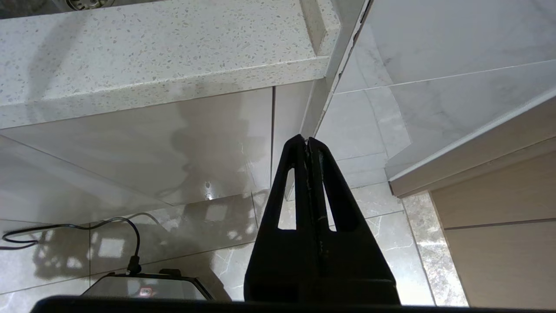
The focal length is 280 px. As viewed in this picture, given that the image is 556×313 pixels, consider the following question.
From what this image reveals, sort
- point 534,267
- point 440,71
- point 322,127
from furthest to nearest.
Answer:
point 534,267
point 322,127
point 440,71

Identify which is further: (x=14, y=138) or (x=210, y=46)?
(x=14, y=138)

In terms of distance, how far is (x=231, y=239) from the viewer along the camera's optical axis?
974 millimetres

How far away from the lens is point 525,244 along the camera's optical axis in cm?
69.5

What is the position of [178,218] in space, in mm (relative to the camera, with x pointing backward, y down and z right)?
(-983, 212, -356)

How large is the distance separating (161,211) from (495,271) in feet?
3.490

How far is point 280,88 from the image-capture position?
1.145ft

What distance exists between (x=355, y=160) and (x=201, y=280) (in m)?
0.662

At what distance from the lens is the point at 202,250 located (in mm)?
964

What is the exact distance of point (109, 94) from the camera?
269 mm

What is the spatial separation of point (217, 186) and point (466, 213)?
2.470ft

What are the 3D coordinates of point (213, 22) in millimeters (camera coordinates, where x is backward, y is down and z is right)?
(-289, -140, -69)

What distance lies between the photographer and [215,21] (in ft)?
0.949

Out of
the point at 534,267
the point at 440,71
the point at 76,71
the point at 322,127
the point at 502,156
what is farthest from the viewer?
the point at 534,267

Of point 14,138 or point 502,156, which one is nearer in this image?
point 14,138

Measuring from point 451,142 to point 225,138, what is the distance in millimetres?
548

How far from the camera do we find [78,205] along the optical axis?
0.733 m

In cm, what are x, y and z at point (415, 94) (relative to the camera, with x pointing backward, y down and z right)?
(-37.3, -8.5, 18.0)

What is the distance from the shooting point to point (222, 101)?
35.6 centimetres

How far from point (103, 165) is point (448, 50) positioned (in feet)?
1.782

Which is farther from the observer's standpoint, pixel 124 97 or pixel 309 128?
pixel 309 128

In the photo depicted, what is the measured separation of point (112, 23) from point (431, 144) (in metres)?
0.652

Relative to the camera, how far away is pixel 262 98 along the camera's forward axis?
36.9cm
